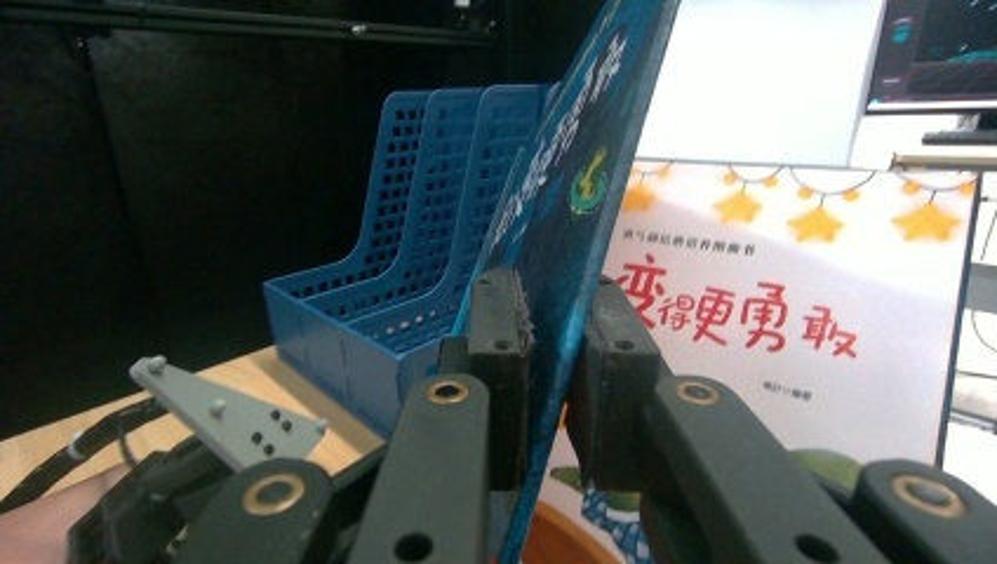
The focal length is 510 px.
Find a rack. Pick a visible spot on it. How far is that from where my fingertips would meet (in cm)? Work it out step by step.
Where the fingertips would meet: pixel (538, 311), depth ≈ 11.2 cm
Rack: pixel (412, 271), depth ≈ 57.2 cm
Forward = object depth - fingertip depth = 57.2 - 11.2 = 46.0 cm
Right of the fingertips ≈ -10.4 cm
Down from the fingertips ≈ -1.8 cm
Distance = √(forward² + right² + down²) = √(46.0² + (-10.4)² + (-1.8)²) = 47.2 cm
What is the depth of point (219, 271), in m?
1.195
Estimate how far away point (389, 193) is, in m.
0.623
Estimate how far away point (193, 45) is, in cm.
108.5
